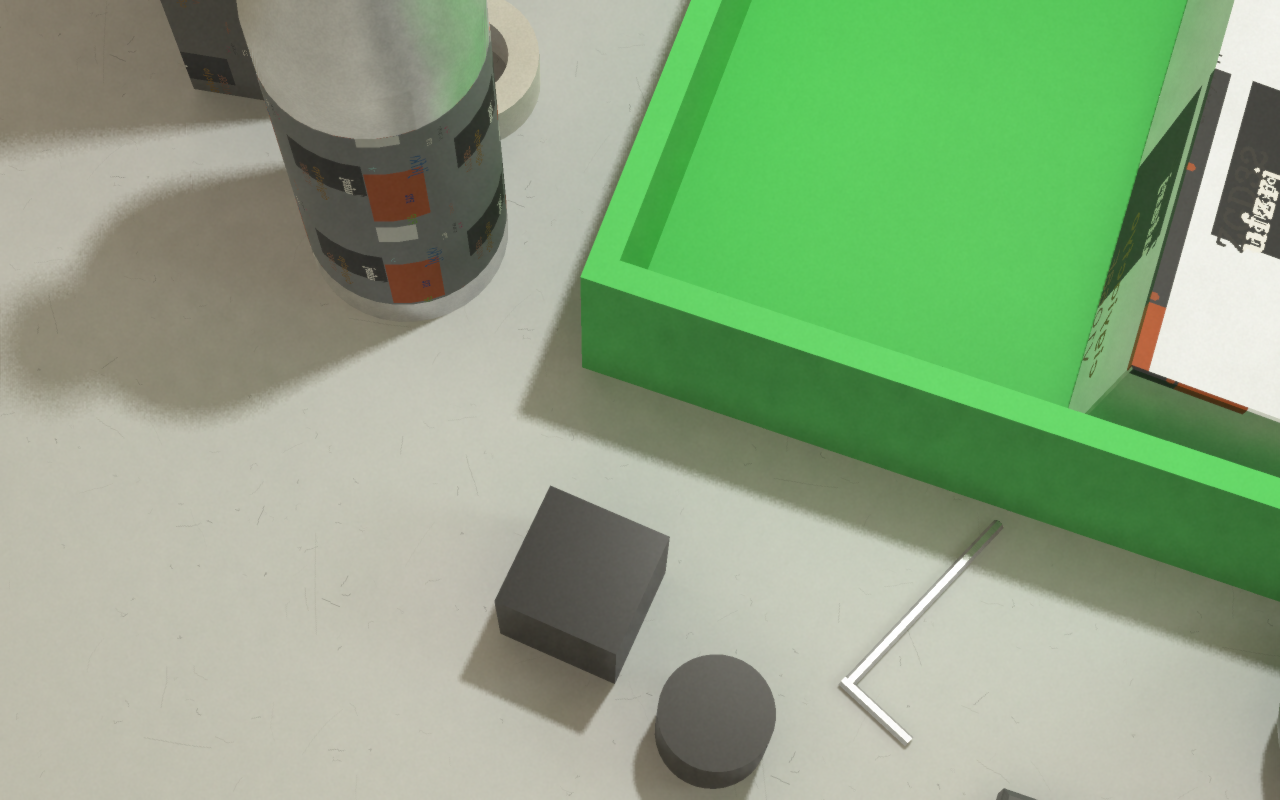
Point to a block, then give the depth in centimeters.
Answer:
(582, 584), 60.7 centimeters

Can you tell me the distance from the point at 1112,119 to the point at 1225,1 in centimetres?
7.1

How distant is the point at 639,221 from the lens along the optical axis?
0.624m

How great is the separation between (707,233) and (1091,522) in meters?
0.166

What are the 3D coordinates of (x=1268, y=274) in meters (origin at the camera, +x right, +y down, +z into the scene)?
(0.194, -0.039, 0.607)

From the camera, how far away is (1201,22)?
2.234 ft

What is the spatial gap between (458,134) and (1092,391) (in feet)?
0.725

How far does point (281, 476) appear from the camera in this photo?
2.166 ft

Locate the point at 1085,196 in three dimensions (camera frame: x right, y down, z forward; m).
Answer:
(0.159, -0.073, 0.701)

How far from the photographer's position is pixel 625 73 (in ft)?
2.355

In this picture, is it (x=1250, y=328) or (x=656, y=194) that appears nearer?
(x=1250, y=328)

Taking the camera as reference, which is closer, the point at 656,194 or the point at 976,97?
the point at 656,194

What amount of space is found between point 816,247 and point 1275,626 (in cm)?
20.0

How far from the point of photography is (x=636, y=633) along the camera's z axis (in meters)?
0.638

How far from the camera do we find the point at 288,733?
2.065ft

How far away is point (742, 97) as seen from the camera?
0.712 metres

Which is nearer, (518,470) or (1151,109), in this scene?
(518,470)

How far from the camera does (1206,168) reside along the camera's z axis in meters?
0.617
